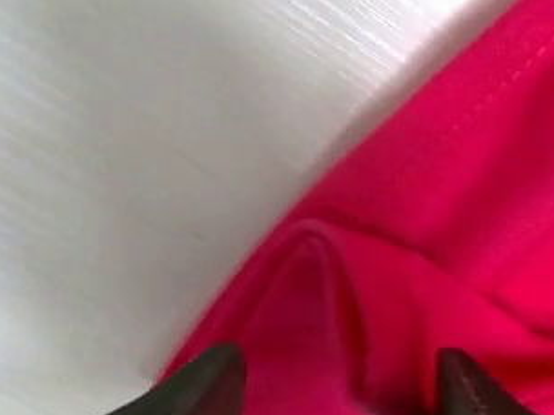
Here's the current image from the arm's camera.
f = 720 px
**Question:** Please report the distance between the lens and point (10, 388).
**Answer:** Roughly 7.6 inches.

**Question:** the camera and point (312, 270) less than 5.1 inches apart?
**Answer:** No.

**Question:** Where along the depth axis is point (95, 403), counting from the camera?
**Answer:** Roughly 7.7 inches.

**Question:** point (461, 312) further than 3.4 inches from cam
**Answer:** Yes.

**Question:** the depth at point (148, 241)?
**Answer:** Roughly 6.6 inches.

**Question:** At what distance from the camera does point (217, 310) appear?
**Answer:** Roughly 6.9 inches.

